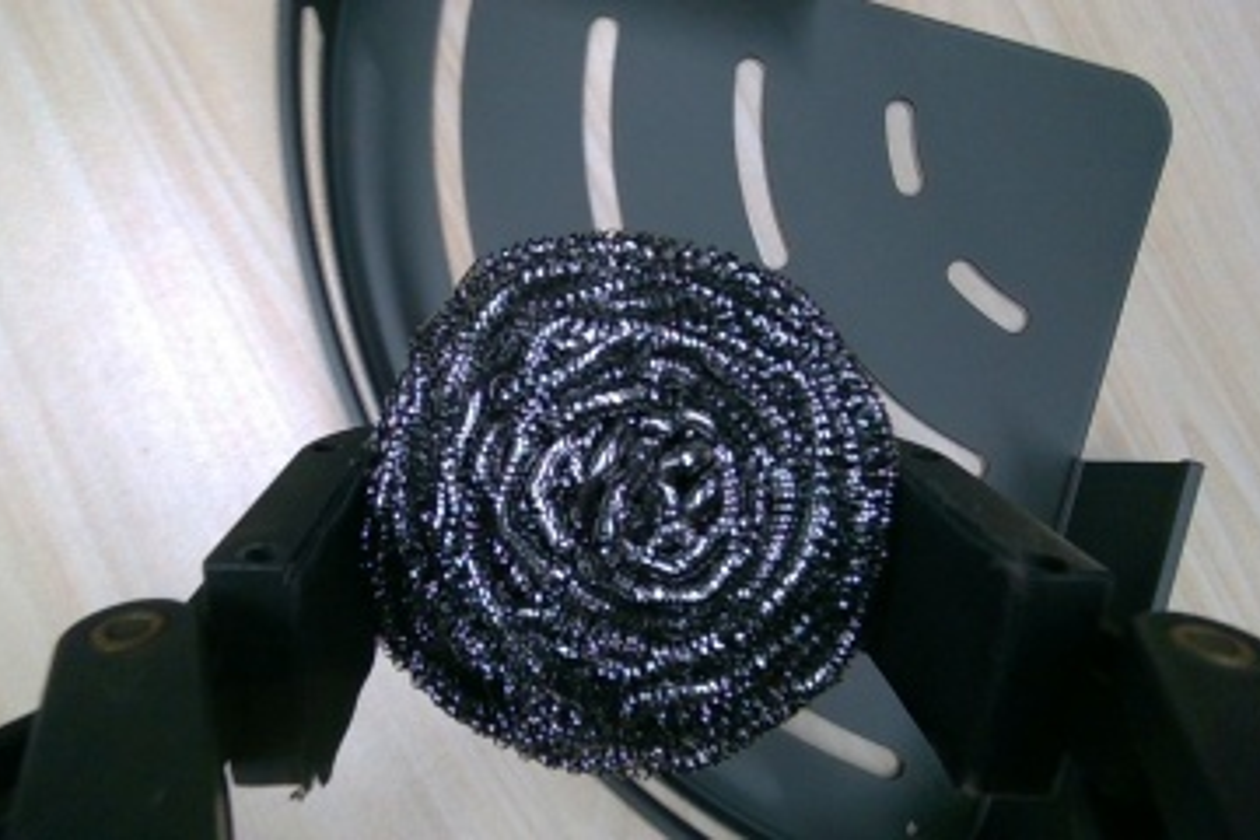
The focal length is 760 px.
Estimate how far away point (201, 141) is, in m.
0.204
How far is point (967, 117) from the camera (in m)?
0.197
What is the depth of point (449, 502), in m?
0.067
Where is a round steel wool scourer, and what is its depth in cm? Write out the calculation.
Pixel: (635, 477)
Opposite edges: (575, 766), (680, 241)
Span in the image = sqrt((680 - 575)**2 + (766 - 241)**2) = 535 px
Actual span ~ 4.8 cm
Distance = focal length * actual span / span in the image = 760 * 4.8 / 535 = 6.8 cm
